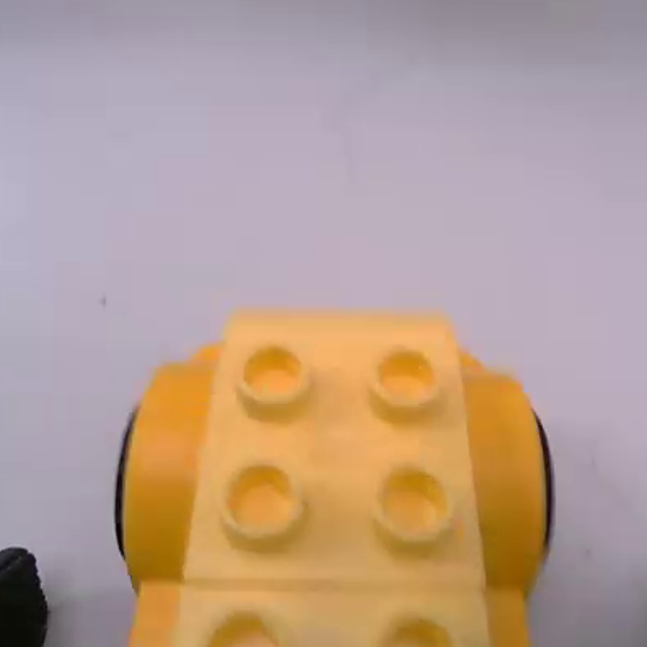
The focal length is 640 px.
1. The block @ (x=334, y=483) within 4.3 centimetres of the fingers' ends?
yes
